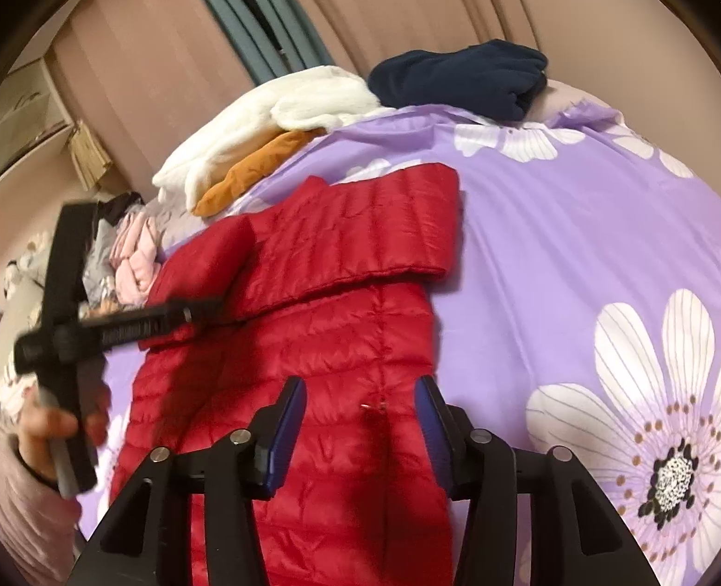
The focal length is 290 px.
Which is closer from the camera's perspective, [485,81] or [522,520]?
[522,520]

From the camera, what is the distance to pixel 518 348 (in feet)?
0.509

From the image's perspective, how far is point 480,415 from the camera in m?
0.142

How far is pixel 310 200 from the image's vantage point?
1.305 ft

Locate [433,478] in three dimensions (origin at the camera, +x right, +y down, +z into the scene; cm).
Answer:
(3.8, 9.5, 12.1)

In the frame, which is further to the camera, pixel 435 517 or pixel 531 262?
pixel 531 262

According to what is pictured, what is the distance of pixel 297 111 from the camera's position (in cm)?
47.3

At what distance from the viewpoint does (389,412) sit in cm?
15.4

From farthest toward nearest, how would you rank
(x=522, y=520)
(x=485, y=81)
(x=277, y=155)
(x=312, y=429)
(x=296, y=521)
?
(x=277, y=155) > (x=485, y=81) > (x=312, y=429) > (x=296, y=521) > (x=522, y=520)

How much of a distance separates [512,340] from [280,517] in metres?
0.182

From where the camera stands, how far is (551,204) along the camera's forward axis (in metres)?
0.227

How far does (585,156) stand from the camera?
0.815ft

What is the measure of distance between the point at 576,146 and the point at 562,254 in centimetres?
23.6

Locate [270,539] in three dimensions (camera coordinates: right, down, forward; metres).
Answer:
(-0.054, 0.145, 0.115)

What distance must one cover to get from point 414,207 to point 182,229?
65.5 cm

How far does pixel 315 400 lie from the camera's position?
175 millimetres

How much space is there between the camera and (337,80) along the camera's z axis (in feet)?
1.635

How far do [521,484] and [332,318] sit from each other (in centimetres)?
17.1

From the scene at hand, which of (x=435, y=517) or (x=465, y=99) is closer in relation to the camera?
(x=435, y=517)

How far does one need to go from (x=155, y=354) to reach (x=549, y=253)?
1.565ft

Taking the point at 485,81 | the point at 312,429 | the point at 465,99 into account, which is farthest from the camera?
the point at 465,99

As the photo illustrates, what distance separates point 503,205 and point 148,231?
84.9 centimetres

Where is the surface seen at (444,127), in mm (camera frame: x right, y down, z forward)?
(135, -274, 398)
